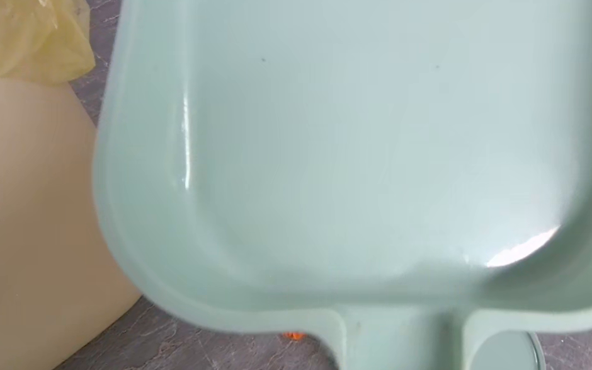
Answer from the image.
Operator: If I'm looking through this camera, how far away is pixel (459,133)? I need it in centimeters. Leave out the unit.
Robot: 11.7
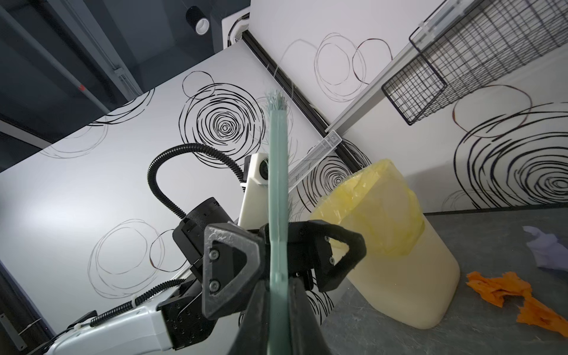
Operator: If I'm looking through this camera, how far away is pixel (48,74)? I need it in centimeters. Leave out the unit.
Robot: 184.1
